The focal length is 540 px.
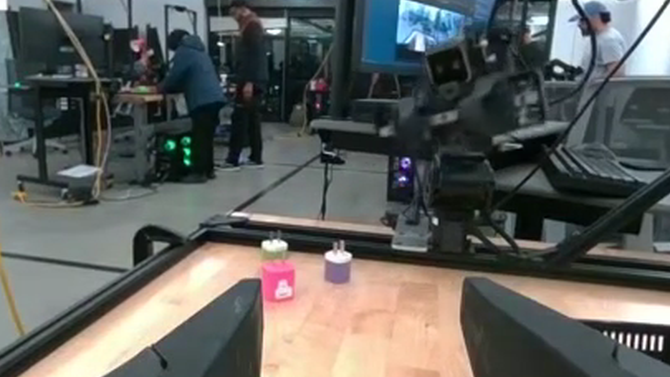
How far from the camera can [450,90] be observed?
0.584 metres

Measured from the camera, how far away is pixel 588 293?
688 millimetres

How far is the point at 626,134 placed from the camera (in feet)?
6.097

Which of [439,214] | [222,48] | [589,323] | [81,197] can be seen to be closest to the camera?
[589,323]

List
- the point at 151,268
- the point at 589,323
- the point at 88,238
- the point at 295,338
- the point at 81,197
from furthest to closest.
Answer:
1. the point at 81,197
2. the point at 88,238
3. the point at 151,268
4. the point at 295,338
5. the point at 589,323

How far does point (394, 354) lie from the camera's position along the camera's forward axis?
50.8cm

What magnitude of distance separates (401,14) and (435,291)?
79.9 centimetres

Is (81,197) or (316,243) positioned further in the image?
(81,197)

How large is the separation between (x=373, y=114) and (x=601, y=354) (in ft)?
4.008

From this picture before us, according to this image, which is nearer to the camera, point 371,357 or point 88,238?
point 371,357

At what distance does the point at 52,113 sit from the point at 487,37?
499.6 cm

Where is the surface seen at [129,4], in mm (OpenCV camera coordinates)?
(-2159, -1938, 5568)

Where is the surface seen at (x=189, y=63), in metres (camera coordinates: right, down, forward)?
(-1.284, -1.098, 4.689)

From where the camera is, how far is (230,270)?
698 millimetres

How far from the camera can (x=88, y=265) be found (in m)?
2.972

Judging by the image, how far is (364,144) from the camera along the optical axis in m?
1.248

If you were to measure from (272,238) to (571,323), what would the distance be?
658 mm

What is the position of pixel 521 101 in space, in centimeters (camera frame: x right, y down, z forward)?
(18.6, -8.7, 54.6)

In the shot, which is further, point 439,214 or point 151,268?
point 439,214

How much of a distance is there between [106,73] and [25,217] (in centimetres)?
161.8

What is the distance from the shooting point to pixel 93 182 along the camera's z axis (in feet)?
14.484

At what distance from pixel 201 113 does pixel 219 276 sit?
14.105ft

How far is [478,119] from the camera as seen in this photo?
53.5cm
